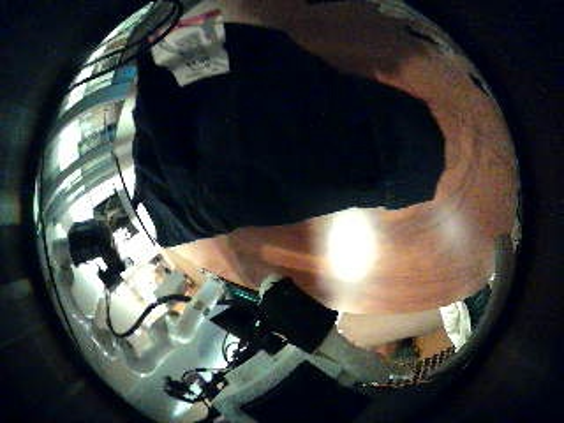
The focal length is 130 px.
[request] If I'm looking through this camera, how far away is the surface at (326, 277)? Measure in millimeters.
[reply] That's 168 millimeters.
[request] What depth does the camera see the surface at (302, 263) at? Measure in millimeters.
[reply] 172 millimeters.
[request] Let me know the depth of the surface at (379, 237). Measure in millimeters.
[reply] It's about 111 millimeters away.
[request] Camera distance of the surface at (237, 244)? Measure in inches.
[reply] Depth: 8 inches.
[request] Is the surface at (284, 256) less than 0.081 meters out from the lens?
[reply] no
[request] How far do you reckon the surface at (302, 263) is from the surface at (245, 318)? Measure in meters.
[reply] Estimated: 0.58 meters.
